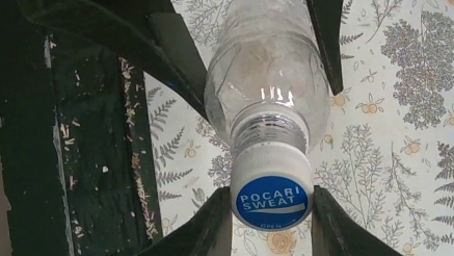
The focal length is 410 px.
How wide should I open the fingers to get around the cap? Write numbers in words.
Answer:
Three centimetres.
Length of the straight line joining the cap at pixel (x=271, y=172) and the bottle at pixel (x=267, y=83)? Write numbers in words.
Answer:
Five centimetres.
Depth of the cap from the viewer? Write numbers in words.
Answer:
Thirteen centimetres.
what depth is the blue-and-white label at
Write numbers in words.
Answer:
Fourteen centimetres.
